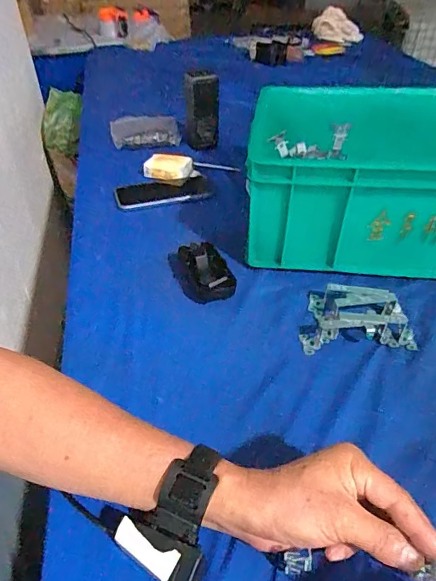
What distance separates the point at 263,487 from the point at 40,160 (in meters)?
1.497

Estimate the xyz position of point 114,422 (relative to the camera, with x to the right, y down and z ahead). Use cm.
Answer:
(-7.8, 10.0, 31.1)

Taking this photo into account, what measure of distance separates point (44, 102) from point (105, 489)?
1503mm

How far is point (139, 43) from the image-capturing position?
1712 mm

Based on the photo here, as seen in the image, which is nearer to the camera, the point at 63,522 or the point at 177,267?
the point at 63,522

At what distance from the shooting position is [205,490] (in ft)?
0.935

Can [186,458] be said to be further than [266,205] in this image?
No

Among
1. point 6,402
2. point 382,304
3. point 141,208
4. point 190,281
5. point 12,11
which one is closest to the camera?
point 6,402

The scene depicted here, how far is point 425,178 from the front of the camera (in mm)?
517

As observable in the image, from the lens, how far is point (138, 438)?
0.305m

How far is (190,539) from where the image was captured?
11.18 inches

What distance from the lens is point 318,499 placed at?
270 millimetres

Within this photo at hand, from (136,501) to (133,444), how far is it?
46mm

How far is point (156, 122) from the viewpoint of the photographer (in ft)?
3.348

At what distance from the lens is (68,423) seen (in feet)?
0.993

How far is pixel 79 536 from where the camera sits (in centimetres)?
31.6

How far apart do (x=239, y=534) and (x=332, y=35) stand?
1.824 m

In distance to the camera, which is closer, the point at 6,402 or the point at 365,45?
the point at 6,402

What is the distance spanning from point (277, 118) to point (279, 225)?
22.8cm

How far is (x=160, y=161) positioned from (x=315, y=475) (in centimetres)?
69.8

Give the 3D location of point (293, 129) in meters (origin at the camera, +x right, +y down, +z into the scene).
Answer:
(0.113, -0.237, 0.722)

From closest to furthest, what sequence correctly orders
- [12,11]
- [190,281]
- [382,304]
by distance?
1. [382,304]
2. [190,281]
3. [12,11]

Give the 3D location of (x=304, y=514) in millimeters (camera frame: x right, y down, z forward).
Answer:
(57, 148, 267)
